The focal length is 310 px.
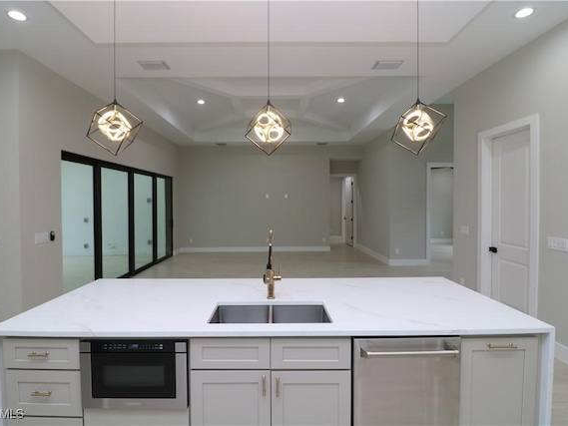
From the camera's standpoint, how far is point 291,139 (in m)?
7.92

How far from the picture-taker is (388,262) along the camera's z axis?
6.93 metres

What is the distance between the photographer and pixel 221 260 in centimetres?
741

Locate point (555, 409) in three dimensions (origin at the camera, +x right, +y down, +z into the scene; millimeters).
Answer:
(1931, 1401, 2237)

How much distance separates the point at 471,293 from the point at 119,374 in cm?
209

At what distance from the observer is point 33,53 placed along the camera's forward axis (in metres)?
3.15

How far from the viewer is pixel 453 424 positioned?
1496 millimetres

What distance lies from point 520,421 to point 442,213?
10579 millimetres

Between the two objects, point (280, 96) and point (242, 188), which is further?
point (242, 188)

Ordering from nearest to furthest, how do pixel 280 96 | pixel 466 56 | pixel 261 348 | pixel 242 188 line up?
pixel 261 348 < pixel 466 56 < pixel 280 96 < pixel 242 188

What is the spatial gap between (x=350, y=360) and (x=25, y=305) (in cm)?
354

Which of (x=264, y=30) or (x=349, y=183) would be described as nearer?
(x=264, y=30)

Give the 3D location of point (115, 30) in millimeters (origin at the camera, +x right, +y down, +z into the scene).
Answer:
(-1521, -1645, 2701)

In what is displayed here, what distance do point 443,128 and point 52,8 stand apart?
22.3 feet

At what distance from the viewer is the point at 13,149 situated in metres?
3.08

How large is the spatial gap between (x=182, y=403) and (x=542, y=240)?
3427 millimetres

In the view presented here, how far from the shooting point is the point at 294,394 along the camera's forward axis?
1456mm

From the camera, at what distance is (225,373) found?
56.8 inches

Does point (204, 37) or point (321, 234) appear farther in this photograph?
point (321, 234)

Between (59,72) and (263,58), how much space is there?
251 centimetres

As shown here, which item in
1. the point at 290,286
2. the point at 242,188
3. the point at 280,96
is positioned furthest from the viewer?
the point at 242,188

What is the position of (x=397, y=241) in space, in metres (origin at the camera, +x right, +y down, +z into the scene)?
(2.53, 0.65, 6.90)

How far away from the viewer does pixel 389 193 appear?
6864 millimetres
